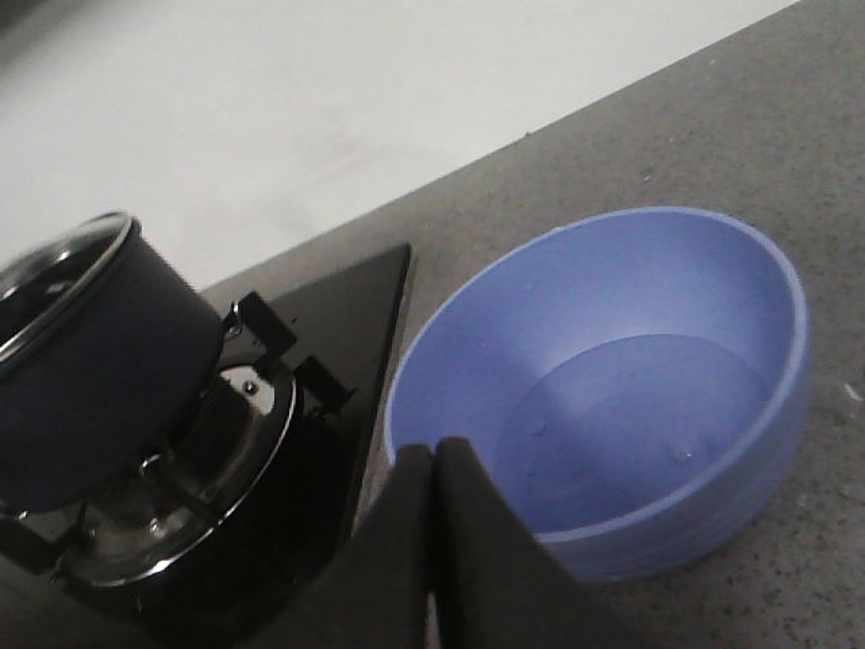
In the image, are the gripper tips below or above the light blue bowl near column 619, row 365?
below
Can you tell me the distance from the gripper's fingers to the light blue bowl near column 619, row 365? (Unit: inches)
7.3
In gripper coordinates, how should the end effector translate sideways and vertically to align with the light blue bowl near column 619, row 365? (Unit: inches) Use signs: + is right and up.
3.1, -2.0
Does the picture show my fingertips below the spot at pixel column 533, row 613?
no
